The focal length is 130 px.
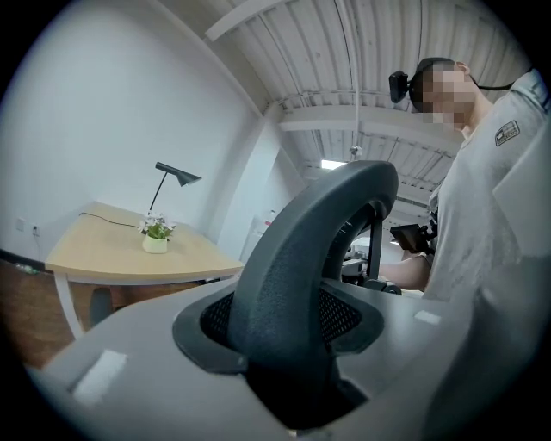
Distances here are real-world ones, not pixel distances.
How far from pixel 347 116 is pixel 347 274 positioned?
6.311 ft

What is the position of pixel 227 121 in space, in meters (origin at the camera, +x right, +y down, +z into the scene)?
(-0.615, -1.217, 1.353)

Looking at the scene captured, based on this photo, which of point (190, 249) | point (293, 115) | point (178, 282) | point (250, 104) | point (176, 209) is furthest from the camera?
point (293, 115)

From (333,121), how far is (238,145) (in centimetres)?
131.8

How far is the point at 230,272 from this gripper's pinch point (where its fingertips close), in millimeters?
735

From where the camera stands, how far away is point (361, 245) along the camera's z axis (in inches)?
13.03

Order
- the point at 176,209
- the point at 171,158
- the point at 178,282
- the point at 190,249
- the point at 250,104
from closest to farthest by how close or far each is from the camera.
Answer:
the point at 178,282 < the point at 190,249 < the point at 171,158 < the point at 176,209 < the point at 250,104

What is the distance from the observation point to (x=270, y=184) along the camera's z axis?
8.251 feet

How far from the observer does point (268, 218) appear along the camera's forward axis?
2.197m

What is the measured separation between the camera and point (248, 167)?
1.603m

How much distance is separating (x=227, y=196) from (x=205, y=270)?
1.167 meters

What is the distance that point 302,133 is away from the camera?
2.253 metres

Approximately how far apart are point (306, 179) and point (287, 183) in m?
0.993

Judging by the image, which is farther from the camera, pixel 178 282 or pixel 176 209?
pixel 176 209

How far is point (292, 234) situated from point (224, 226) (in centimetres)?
158.9

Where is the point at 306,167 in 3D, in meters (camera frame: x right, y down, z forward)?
(0.874, -1.452, 3.563)

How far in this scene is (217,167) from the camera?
1467mm

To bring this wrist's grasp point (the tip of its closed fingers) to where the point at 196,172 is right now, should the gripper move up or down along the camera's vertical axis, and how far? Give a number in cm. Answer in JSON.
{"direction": "up", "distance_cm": 55.5}

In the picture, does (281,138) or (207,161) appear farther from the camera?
(281,138)

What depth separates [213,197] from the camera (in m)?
1.548

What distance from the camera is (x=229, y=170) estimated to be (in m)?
1.623

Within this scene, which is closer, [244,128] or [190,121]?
[190,121]

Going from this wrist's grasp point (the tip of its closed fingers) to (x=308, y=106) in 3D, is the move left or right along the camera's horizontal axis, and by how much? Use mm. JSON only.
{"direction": "right", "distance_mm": 478}

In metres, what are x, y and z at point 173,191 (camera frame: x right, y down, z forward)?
(-1.055, -0.266, 1.110)

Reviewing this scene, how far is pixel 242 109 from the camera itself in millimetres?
1447

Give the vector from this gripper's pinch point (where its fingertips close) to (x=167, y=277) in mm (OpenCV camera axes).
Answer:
(-439, 185, 285)

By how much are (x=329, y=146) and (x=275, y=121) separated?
4.150ft
